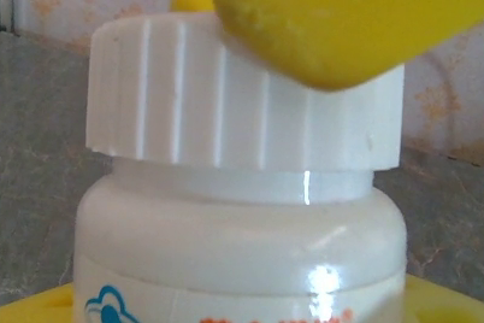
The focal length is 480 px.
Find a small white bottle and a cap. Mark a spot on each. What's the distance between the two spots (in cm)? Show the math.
Small white bottle: pixel (241, 246), depth ~ 5.2 cm
Cap: pixel (179, 95), depth ~ 5.4 cm
Gap across the image ~ 1.8 cm
Depth gap = 5.4 - 5.2 = 0.2 cm
Straight-line distance = sqrt(gap across the image**2 + depth gap**2) = sqrt(1.8**2 + 0.2**2) = 1.8 cm
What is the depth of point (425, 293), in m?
0.074
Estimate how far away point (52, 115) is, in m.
0.470
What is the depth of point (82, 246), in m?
0.062
